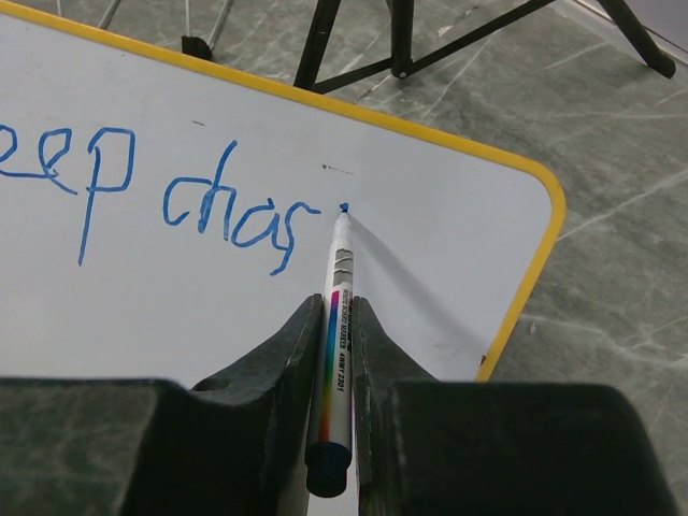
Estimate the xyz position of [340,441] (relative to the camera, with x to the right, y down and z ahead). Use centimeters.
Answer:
(-0.3, 3.9, 9.0)

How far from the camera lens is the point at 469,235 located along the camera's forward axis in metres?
0.20

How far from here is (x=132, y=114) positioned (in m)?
0.20

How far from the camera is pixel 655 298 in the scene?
0.32 m

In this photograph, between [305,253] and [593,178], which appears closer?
[305,253]

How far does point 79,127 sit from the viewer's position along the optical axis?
209 millimetres

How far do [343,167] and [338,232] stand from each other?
0.109ft

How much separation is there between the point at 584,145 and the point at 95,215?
0.38 metres

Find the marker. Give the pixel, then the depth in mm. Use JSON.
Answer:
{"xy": [340, 258], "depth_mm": 162}

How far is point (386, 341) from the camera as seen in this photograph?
0.348 feet

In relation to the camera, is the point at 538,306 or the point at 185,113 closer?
the point at 185,113

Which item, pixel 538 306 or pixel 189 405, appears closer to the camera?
pixel 189 405

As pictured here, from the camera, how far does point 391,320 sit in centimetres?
21.9

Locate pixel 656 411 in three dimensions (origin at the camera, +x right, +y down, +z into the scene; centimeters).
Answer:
(21.3, 10.8, 29.3)

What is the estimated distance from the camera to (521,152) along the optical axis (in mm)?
372

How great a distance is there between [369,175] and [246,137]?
0.06 metres

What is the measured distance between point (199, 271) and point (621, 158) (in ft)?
1.15

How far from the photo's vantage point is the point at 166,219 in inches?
8.61
